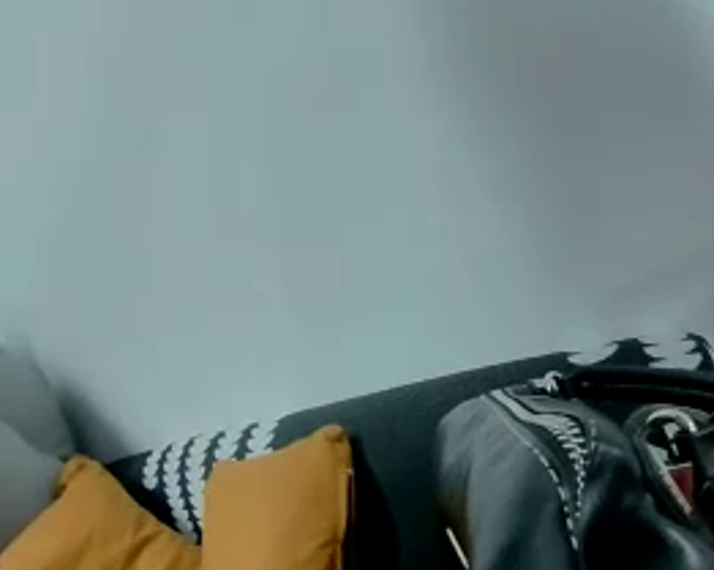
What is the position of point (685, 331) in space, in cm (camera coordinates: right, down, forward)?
(28.0, 2.3, 28.6)

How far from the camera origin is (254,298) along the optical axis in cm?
49.1

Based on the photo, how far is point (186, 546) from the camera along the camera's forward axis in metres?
0.468

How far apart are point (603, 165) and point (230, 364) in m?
0.460

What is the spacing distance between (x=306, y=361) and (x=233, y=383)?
0.407 ft

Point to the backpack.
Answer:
(584, 516)

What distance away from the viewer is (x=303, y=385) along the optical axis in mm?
485

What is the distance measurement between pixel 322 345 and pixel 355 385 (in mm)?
56

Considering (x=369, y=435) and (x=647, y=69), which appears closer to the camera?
(x=647, y=69)

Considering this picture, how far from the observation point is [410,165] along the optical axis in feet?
1.260

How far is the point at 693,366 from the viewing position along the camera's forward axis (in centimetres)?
24.6

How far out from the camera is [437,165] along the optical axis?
37.3 centimetres

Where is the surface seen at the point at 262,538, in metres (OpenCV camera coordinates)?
(-0.098, 0.214, 0.337)

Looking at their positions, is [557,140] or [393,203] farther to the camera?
[393,203]

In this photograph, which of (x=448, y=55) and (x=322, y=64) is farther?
(x=322, y=64)

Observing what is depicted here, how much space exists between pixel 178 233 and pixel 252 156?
13.8 cm

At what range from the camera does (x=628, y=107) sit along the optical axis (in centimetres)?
29.2

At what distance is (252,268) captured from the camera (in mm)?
484
